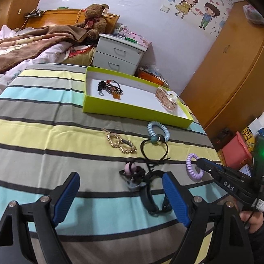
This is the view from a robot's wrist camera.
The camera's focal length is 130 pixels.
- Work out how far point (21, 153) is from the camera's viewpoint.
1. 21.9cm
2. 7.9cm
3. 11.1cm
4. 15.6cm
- 3
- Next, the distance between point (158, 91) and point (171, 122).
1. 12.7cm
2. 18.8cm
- 1
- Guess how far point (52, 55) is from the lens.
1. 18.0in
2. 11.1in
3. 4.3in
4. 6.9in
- 1
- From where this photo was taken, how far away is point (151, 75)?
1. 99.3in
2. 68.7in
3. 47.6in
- 3
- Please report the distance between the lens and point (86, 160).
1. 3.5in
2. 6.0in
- 2
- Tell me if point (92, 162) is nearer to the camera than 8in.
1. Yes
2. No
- 1
